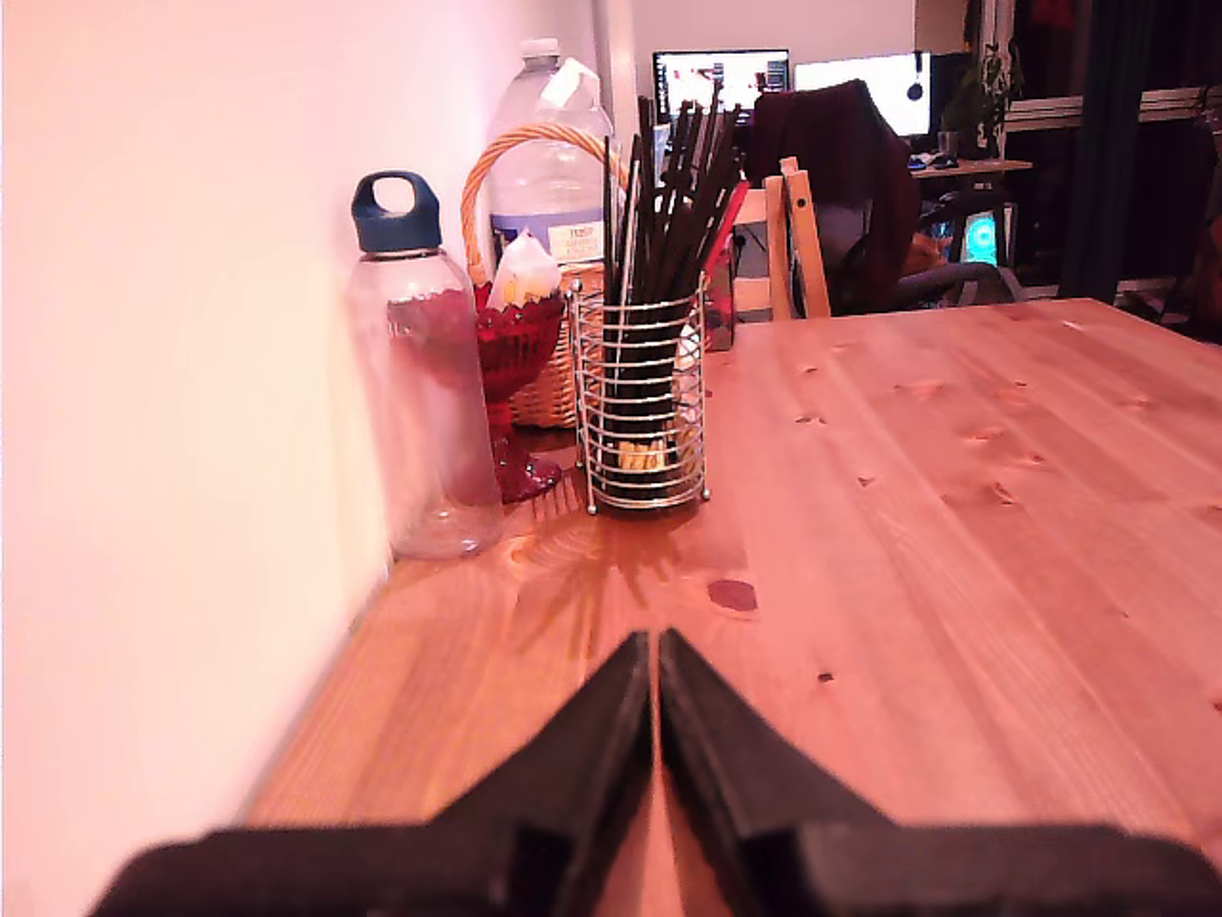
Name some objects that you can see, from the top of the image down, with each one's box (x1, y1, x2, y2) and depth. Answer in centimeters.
- clear water bottle: [487, 38, 611, 266]; 83.3 cm
- green potted plant: [941, 42, 1023, 157]; 338.6 cm
- dark jacket: [745, 80, 920, 311]; 180.0 cm
- wicker basket: [462, 124, 628, 428]; 82.8 cm
- clear water bottle: [348, 172, 502, 558]; 51.8 cm
- metal wire utensil holder: [569, 285, 710, 514]; 59.9 cm
- red glass bowl: [475, 285, 565, 502]; 65.7 cm

